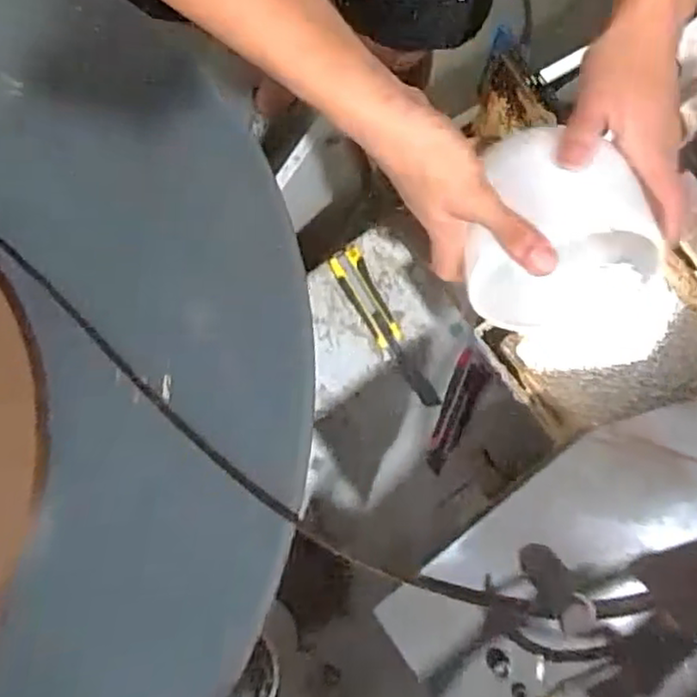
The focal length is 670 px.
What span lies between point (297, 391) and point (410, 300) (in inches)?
13.50

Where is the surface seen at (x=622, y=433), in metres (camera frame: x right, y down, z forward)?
(0.204, 0.062, 0.491)

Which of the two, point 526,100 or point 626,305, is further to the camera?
point 526,100

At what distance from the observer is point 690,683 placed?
46.3cm

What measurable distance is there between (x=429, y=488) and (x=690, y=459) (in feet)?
1.217

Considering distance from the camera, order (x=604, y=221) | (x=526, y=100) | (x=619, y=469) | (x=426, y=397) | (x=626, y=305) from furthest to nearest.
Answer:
(x=426, y=397)
(x=526, y=100)
(x=626, y=305)
(x=619, y=469)
(x=604, y=221)

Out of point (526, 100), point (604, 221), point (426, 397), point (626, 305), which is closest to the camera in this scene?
point (604, 221)

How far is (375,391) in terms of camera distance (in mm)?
839

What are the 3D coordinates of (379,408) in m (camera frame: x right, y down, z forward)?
(0.041, 0.066, 0.837)

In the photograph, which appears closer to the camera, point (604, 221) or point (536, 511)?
point (604, 221)

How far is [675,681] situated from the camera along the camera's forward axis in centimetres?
46.7

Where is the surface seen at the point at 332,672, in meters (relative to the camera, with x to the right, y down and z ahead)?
(-0.007, 0.336, 0.812)

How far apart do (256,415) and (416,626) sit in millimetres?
180

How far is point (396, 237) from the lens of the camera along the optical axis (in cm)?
83.7

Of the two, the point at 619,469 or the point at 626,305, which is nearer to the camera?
the point at 619,469

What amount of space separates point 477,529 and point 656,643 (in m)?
0.148

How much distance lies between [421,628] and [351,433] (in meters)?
0.360

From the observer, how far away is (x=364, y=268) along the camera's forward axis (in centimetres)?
83.9

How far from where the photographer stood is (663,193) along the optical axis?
423 mm

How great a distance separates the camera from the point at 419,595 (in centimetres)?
49.7

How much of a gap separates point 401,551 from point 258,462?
1.119ft

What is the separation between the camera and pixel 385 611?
50.2 centimetres

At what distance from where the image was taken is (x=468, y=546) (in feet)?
1.617
